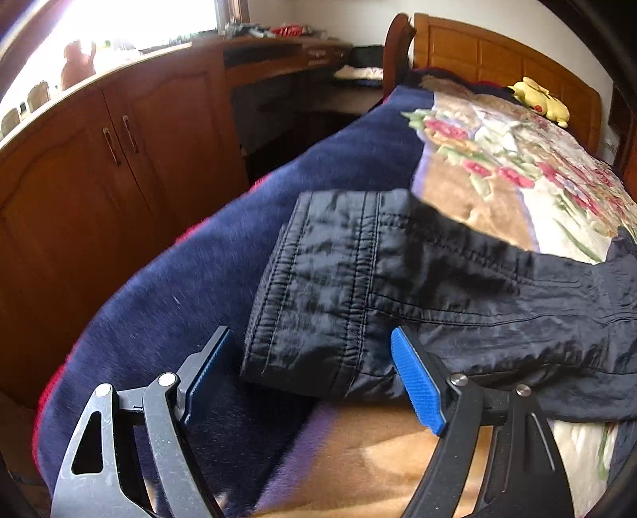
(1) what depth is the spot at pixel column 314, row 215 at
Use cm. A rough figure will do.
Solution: 13 cm
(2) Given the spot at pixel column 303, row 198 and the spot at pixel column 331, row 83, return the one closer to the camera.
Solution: the spot at pixel column 303, row 198
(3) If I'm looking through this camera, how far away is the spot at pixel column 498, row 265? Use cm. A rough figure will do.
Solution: 13 cm
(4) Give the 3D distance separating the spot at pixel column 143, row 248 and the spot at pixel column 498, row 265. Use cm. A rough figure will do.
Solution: 72 cm
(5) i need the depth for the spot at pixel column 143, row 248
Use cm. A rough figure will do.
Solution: 55 cm
